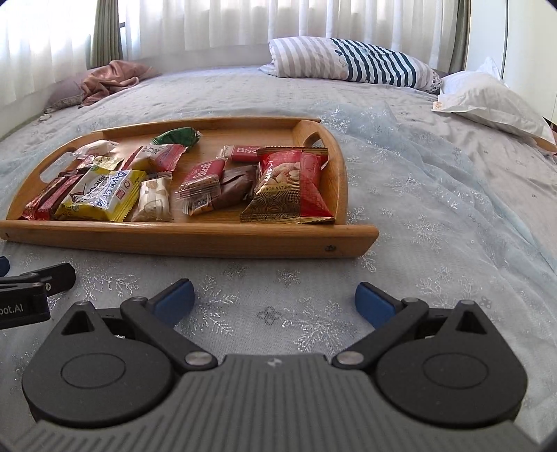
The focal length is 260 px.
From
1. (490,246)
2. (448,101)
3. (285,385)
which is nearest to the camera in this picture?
(285,385)

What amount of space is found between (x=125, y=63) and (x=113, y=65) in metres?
0.074

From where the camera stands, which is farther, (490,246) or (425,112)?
(425,112)

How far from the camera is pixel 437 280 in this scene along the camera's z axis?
0.154 metres

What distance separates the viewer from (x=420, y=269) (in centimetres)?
16.3

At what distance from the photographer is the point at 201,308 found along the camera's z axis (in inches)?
5.47

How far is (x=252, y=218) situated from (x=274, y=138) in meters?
0.182

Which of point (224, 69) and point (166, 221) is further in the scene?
point (224, 69)

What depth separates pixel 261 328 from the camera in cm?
13.1

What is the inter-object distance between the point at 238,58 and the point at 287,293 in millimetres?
1618

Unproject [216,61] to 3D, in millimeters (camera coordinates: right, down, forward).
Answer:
(-371, -1003, 1366)

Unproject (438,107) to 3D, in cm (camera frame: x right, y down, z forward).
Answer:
(56.7, -40.1, 71.2)

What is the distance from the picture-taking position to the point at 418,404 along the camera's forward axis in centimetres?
3.7

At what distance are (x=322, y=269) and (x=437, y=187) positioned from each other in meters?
0.181

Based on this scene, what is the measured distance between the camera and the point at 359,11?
1.130 meters

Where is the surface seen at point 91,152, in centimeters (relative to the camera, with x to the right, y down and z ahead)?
(-25.0, -9.6, 27.9)

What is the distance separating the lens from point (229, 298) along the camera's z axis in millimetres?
146

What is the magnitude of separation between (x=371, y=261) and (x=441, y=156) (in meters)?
0.249

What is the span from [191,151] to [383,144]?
253mm

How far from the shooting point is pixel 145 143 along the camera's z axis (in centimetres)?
32.3

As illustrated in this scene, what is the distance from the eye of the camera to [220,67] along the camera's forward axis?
1.352 m

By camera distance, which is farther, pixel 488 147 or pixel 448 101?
pixel 448 101

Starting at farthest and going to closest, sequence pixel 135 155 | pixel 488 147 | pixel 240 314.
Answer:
pixel 488 147 → pixel 135 155 → pixel 240 314
